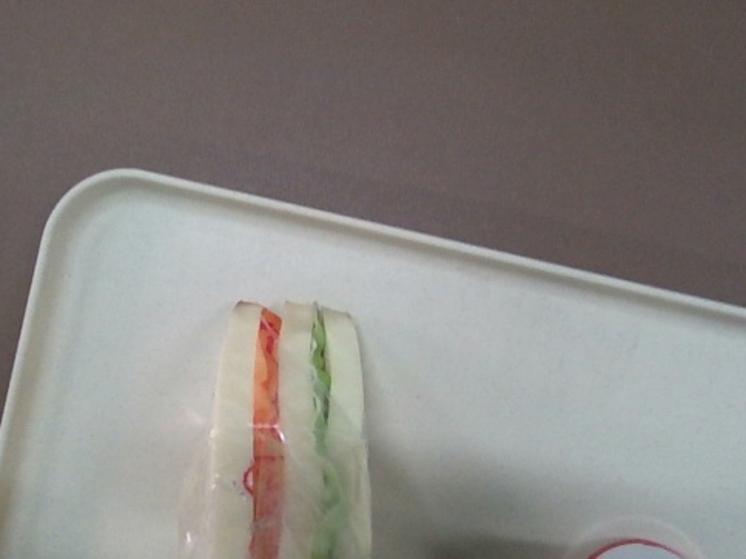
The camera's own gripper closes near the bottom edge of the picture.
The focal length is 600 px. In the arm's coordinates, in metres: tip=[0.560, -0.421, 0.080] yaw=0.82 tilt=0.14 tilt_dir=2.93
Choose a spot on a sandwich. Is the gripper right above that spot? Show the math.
Sandwich: pixel (282, 513)
Spot straight below the gripper: (265, 557)
Error right in the picture: about 0.005 m
Error up in the picture: about 0.012 m
Picture right, in the arm's axes = (cos(yaw), sin(yaw)) = (cos(0.82), sin(0.82)) = (0.682, 0.731)
Picture up, in the arm's axes = (-sin(yaw), cos(yaw)) = (-0.731, 0.682)
Move = error right * picture right + error up * picture up = 0.005 * (0.682, 0.731) + 0.012 * (-0.731, 0.682) = (-0.005, 0.012) m
New position = tip + move = (0.560, -0.421) + (-0.005, 0.012) = (0.555, -0.409) m
Length of the move = sqrt((-0.005)^2 + 0.012^2) = 0.013 m
Lined up (within 0.02 m)? 0.013 < 0.02, so yes
